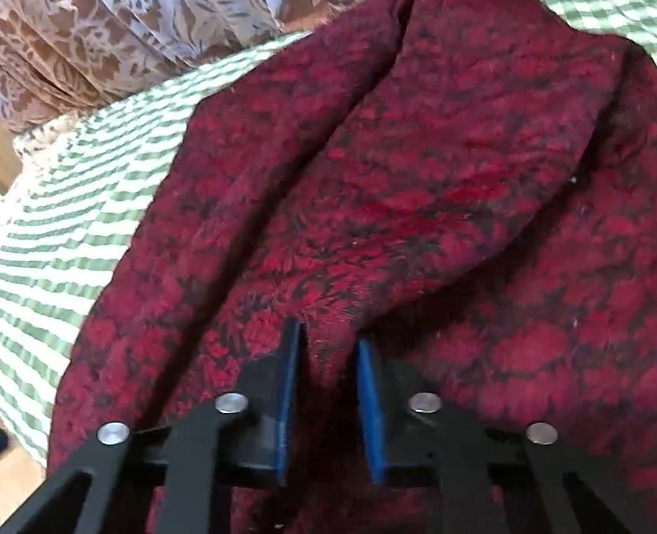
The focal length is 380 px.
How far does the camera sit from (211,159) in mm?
258

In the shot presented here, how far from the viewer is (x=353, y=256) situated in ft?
0.49

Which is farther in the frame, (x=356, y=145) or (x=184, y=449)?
(x=356, y=145)

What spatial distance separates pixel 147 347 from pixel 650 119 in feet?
0.91

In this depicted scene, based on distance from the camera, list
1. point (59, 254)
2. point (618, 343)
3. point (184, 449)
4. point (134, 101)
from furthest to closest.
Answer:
point (134, 101) > point (59, 254) > point (618, 343) > point (184, 449)

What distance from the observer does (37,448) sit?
0.24m

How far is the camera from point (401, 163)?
0.19 metres

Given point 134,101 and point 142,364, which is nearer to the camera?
point 142,364

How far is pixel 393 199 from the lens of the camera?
177mm

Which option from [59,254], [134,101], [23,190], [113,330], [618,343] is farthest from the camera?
[23,190]

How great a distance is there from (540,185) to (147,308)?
18.9 centimetres

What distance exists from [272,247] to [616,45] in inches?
9.38

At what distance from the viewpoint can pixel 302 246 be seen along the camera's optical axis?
176 mm

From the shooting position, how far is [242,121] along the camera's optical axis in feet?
0.88

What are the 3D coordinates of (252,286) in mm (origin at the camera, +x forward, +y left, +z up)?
(169, 34, -9)

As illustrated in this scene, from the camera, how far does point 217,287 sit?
0.554 feet

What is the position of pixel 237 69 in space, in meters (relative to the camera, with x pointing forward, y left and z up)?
(0.443, 0.119, 0.255)

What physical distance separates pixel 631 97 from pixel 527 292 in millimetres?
140

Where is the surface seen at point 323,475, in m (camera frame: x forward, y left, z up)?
(0.122, 0.002, -0.074)

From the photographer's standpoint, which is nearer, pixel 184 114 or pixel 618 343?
pixel 618 343

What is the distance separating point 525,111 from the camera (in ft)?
0.57

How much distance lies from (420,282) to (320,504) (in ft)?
0.29

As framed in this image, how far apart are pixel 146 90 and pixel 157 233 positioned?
0.54m
